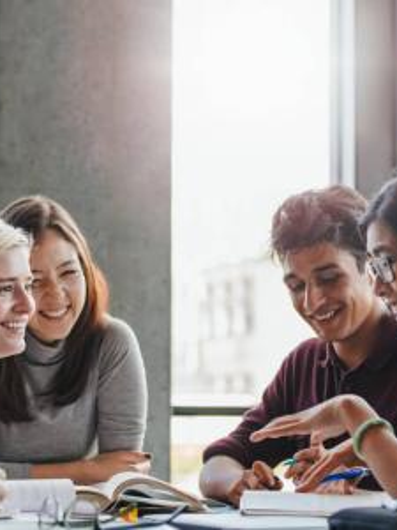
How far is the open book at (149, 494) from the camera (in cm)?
234.8
